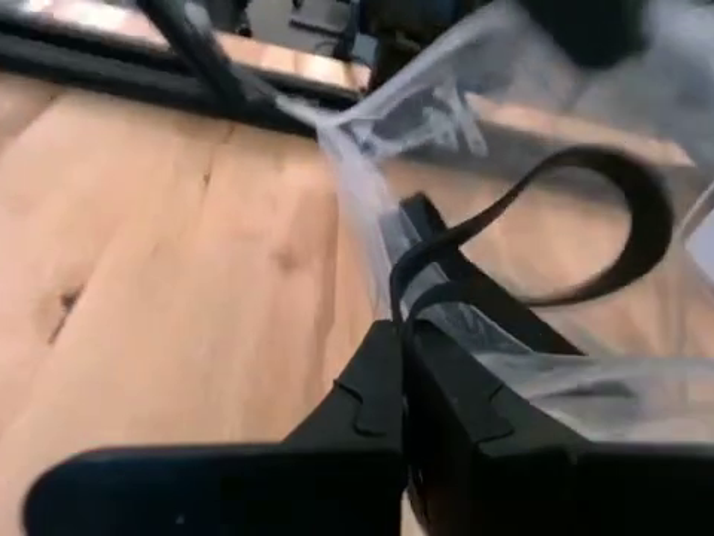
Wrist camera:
Operator: Relative to the surface at 45,154, how far back does the surface at 69,82 sit?
A. 3.7 cm
B. 6.3 cm
C. 1.3 cm
D. 2.2 cm
Robot: B
Operator: Check whether the distance from the camera to the surface at 121,410 is below 50 cm.
A. No
B. Yes
Robot: B
Operator: Verify: the surface at 363,390 has smaller depth from the camera than the surface at 40,270.
A. No
B. Yes
Robot: B
